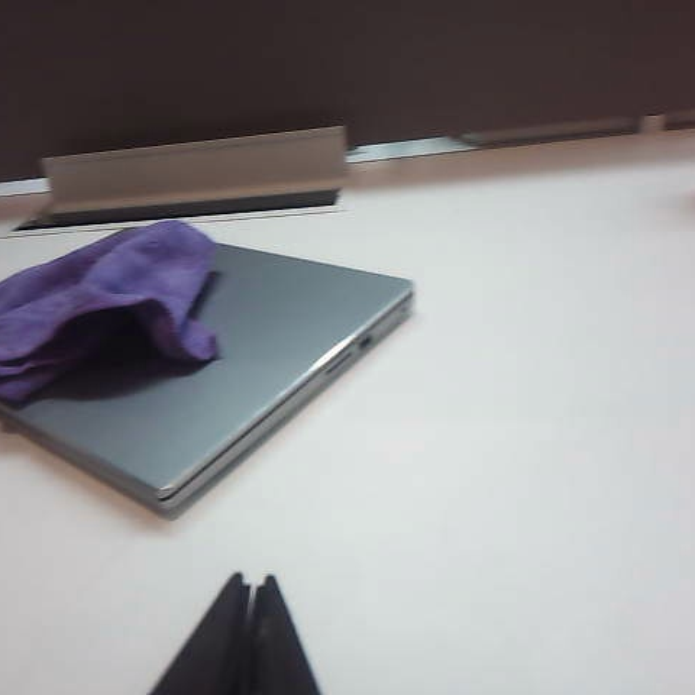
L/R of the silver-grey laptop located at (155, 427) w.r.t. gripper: left
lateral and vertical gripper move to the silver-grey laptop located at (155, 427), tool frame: 3 in to the left, 5 in down
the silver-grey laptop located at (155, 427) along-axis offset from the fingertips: 8 in
